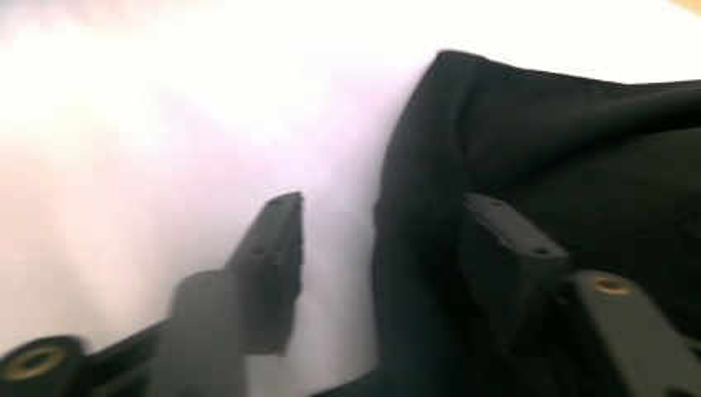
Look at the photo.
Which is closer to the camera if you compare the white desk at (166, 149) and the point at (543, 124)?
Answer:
white desk at (166, 149)
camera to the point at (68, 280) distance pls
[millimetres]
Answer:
109
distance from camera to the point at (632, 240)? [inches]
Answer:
4.8
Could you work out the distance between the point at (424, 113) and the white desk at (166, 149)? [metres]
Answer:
0.105
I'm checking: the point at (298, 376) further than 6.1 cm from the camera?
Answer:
yes
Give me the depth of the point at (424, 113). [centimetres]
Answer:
15.4
